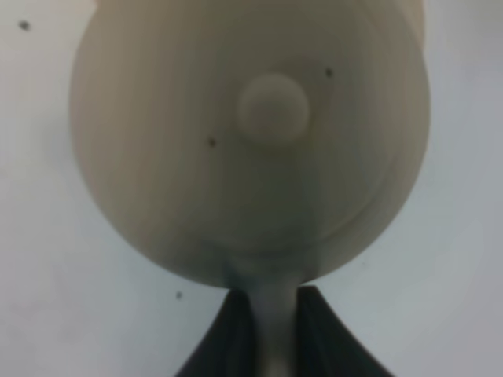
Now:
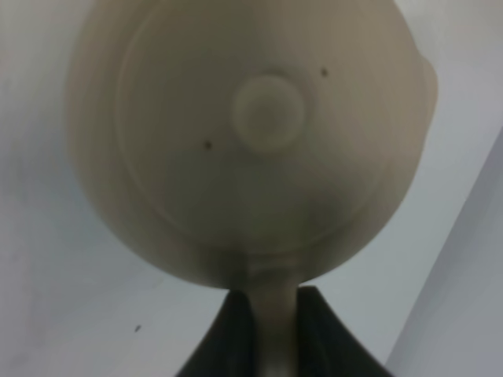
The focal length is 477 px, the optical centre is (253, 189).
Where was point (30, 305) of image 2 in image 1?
[50, 281]
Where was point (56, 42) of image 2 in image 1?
out of view
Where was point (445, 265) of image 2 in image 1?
out of view
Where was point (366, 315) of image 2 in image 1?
[466, 264]
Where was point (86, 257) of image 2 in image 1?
[86, 228]
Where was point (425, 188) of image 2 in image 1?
[475, 101]
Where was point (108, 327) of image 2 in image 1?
[140, 298]
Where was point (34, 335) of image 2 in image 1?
[68, 311]
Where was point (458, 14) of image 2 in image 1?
out of view
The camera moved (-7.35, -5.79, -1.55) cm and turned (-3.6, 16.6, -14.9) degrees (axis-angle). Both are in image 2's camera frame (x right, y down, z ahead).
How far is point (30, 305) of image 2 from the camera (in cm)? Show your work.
Match in image 1: (50, 281)
Lens distortion: small
Corrected for the turn = (50, 281) rotated by (3.6, -16.6, 14.9) degrees = (-156, 180)
Parallax in x = -156 - 30 = -186 px
Pixels from centre = -156 - 253 = -409 px
Depth = (focal length * move right - pixels from centre * move ahead) / parallax = (477 * (-7.35) - (-409) * (-1.55)) / (-186) = (-3505.95 - 633.95) / (-186) = -4139.9 / (-186) = 22.3 cm
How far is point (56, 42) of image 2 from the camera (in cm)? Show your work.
Match in image 1: out of view, so can't triangulate
Estimated depth ≈ 16.9 cm
